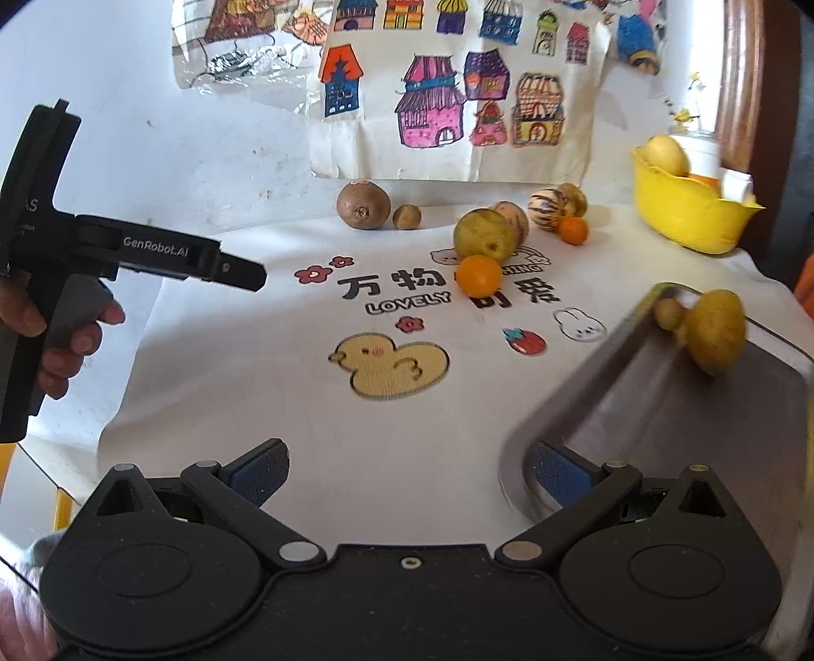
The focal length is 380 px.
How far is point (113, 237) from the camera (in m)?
0.129
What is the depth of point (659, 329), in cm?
26.1
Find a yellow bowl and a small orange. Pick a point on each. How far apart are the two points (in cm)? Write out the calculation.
Yellow bowl: at (679, 207), depth ≈ 35.9 cm
Small orange: at (478, 274), depth ≈ 27.2 cm
Difference across the image ≈ 30.7 cm
Depth difference = 35.9 - 27.2 = 8.7 cm
Total distance = √(difference across the image² + depth difference²) = √(30.7² + 8.7²) = 31.9 cm
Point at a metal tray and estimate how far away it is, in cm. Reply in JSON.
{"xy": [640, 404], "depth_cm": 20.2}
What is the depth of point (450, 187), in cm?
42.5
